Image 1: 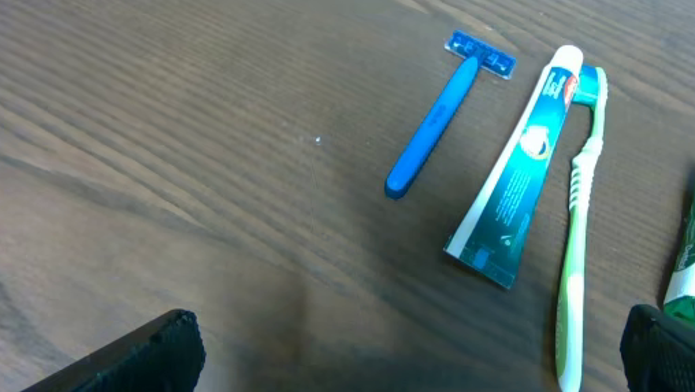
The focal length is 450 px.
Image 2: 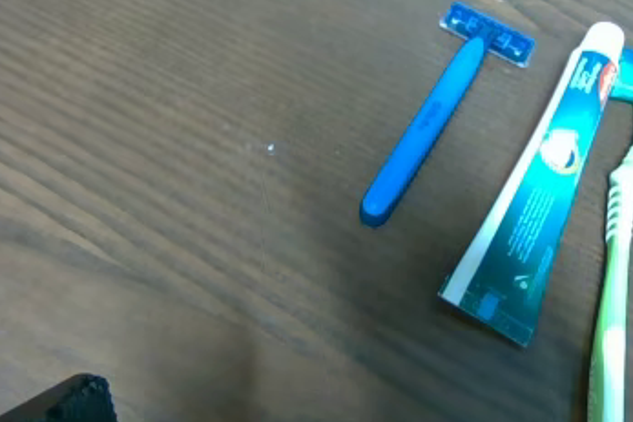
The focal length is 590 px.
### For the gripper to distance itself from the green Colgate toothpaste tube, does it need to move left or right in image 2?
left

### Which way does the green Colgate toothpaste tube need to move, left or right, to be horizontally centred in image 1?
left

